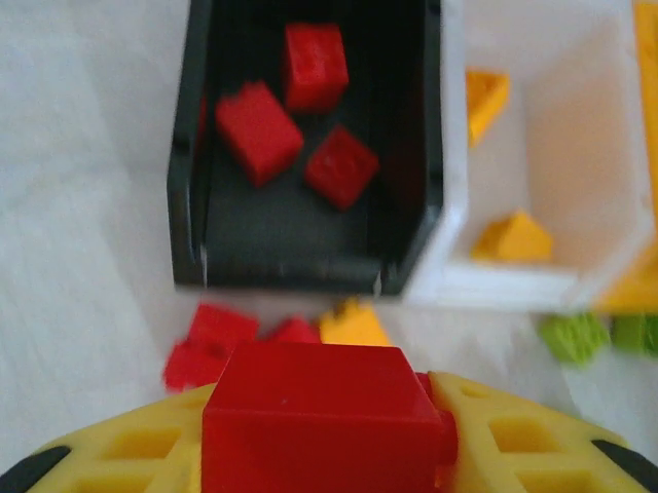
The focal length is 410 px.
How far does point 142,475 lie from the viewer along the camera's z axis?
0.186 feet

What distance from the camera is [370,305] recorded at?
0.25 metres

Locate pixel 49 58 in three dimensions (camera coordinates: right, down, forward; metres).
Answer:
(-0.159, -0.110, 0.232)

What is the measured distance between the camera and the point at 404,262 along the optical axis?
0.670 feet

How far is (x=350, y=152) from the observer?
23.5cm

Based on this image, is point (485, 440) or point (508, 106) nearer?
point (485, 440)

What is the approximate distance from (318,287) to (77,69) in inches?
7.48

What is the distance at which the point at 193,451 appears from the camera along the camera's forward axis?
0.06 metres

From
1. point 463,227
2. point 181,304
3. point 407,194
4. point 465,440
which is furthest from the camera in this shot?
point 463,227

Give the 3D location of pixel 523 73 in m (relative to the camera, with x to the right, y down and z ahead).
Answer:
(0.146, -0.127, 0.291)

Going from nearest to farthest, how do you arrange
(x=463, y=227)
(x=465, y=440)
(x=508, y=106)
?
(x=465, y=440)
(x=463, y=227)
(x=508, y=106)

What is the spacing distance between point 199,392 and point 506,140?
0.28 m

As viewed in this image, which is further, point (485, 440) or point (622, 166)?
point (622, 166)

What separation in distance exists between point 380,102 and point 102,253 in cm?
18.5

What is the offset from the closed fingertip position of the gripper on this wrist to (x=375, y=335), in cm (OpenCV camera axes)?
(2.7, 1.2, 12.4)

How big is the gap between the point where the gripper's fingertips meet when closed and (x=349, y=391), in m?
0.03

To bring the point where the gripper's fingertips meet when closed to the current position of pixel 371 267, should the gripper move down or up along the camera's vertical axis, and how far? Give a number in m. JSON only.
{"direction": "up", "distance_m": 0.025}

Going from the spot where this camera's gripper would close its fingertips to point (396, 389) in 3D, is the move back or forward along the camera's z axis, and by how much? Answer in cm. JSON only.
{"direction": "back", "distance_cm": 2.1}

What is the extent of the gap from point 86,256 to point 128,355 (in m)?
0.06

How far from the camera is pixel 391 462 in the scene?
0.207 ft

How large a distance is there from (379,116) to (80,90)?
0.18 m

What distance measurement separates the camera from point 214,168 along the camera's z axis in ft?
0.79

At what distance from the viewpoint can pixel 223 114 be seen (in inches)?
8.37

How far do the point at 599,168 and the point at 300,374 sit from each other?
0.24 m

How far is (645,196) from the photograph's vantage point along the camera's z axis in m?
0.21

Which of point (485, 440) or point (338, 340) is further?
point (338, 340)

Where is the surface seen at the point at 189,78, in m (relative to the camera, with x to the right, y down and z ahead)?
(-0.056, -0.071, 0.167)
